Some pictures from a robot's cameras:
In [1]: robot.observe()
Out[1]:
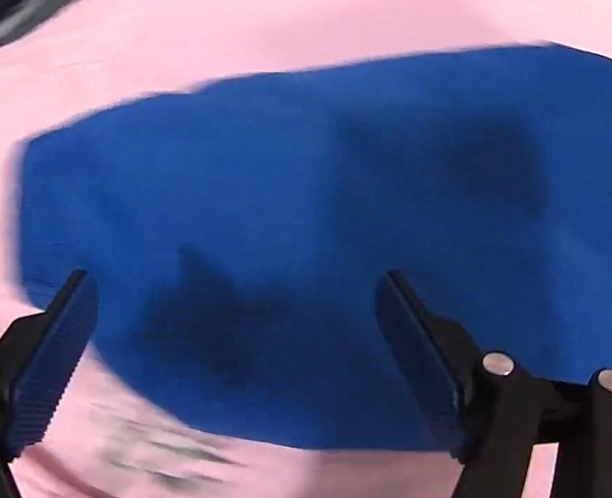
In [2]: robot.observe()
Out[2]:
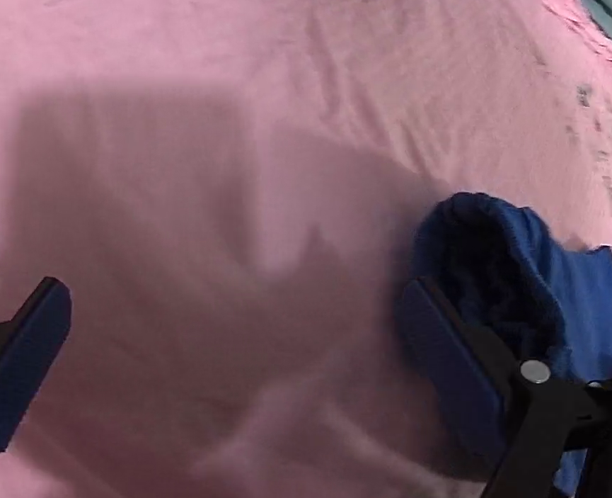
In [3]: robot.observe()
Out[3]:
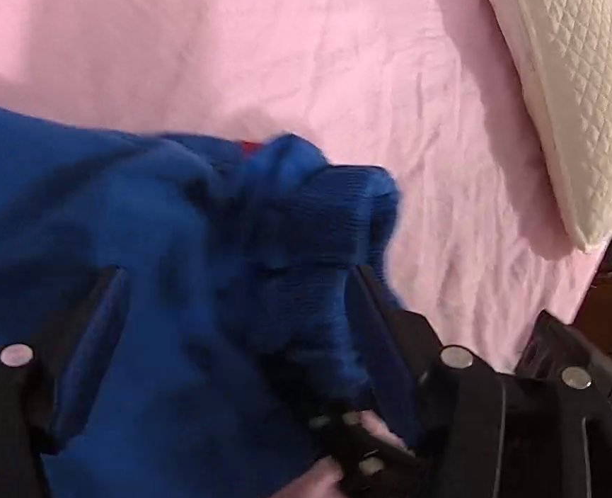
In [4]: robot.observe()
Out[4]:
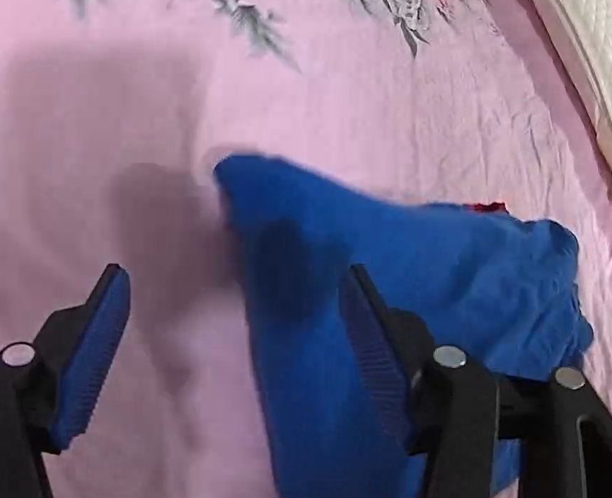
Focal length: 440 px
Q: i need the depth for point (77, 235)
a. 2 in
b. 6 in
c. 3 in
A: b
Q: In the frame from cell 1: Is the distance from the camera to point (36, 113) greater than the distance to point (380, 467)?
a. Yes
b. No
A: a
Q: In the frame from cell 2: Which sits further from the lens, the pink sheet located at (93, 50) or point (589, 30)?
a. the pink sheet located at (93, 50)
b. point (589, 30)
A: b
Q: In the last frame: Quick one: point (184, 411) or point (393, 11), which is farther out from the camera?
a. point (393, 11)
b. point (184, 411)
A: a
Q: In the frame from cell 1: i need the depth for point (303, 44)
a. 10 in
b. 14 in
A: a
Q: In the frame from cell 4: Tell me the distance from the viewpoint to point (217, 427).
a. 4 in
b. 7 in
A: b
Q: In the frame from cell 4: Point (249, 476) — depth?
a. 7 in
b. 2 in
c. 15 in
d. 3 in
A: a
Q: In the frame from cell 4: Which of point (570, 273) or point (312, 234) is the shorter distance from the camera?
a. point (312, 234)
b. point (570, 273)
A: a
